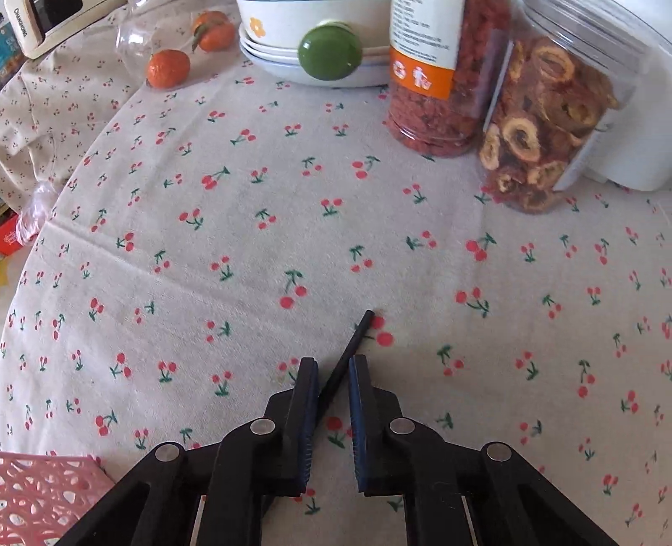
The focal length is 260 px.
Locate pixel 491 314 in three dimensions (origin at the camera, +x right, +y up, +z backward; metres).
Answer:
(0.070, -0.014, -0.128)

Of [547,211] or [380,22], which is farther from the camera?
[547,211]

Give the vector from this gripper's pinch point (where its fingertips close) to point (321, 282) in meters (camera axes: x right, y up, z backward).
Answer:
(-0.008, 0.037, -0.010)

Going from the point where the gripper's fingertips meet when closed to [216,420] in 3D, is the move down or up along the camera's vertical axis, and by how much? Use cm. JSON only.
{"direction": "down", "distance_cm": 2.4}

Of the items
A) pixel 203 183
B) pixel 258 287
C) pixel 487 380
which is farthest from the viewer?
pixel 203 183

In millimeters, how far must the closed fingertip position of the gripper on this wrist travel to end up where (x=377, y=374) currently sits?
17

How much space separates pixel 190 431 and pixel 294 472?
0.083 meters

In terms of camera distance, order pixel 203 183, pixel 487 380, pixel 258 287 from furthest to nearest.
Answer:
pixel 203 183, pixel 258 287, pixel 487 380

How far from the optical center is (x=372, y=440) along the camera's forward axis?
0.075 meters

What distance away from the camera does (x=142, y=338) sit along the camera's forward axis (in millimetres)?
134

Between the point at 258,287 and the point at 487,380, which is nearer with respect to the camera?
the point at 487,380

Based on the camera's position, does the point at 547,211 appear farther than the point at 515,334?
Yes

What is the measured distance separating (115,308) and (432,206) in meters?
0.181

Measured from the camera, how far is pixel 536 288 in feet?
0.428

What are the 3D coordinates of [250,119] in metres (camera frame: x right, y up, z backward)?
(-0.059, 0.111, -0.184)

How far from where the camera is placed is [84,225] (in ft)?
0.539

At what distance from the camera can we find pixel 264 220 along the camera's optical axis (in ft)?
0.502

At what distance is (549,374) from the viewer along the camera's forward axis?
0.377ft

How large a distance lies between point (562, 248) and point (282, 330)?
15.2 cm

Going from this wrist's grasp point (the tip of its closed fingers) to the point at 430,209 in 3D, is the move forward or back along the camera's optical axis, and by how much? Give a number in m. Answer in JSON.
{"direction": "forward", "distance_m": 0.021}

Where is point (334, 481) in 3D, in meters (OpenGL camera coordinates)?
(-0.001, -0.081, -0.107)

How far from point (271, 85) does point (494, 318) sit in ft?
0.714

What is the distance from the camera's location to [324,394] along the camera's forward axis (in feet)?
0.398

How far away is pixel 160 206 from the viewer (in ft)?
0.532

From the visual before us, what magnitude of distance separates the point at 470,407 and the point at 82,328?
21.0 centimetres

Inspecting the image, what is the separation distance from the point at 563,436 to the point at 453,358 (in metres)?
0.072

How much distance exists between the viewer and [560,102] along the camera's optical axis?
82mm
